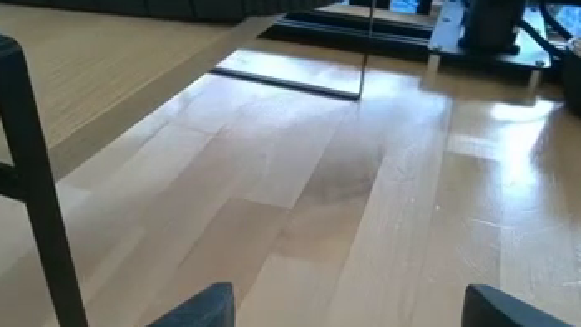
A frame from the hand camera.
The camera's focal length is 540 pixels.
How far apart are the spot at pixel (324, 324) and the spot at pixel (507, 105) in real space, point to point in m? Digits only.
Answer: 0.352
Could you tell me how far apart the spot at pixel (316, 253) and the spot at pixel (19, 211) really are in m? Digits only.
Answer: 0.204
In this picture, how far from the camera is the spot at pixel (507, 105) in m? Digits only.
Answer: 0.540
